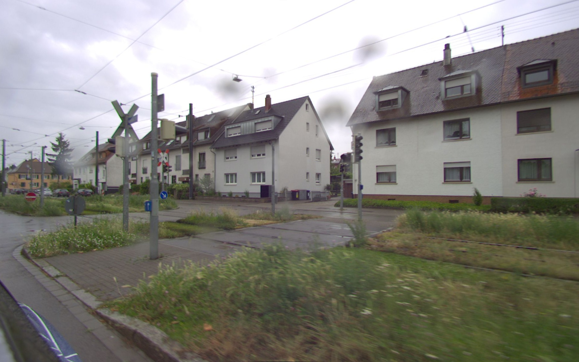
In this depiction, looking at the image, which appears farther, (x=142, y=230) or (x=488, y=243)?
(x=142, y=230)

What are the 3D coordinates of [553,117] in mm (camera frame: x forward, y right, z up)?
(16744, 14924, 3356)

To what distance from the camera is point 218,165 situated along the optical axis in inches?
1435

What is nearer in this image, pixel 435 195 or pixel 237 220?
pixel 237 220

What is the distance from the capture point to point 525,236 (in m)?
8.02

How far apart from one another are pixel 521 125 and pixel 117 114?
2096 cm

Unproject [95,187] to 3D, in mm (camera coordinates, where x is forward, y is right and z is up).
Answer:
(53232, -33475, -1225)

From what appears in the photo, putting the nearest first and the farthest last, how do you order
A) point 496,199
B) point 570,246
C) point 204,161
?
1. point 570,246
2. point 496,199
3. point 204,161

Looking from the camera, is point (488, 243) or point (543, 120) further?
point (543, 120)

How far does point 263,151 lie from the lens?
31.8m

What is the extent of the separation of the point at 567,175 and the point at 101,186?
6870cm

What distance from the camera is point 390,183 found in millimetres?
22855

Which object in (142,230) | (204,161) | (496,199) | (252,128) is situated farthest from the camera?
(204,161)

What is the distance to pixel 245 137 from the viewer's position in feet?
112

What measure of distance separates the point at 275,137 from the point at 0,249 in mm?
24060

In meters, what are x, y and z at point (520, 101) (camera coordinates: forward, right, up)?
(17.42, 13.62, 4.44)

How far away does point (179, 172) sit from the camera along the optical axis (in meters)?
42.3

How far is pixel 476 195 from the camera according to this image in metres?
19.1

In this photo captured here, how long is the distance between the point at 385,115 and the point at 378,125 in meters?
0.89

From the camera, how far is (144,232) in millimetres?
9513

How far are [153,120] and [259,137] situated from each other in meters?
26.3

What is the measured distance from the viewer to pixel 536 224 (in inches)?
319

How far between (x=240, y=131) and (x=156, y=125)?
2964 centimetres
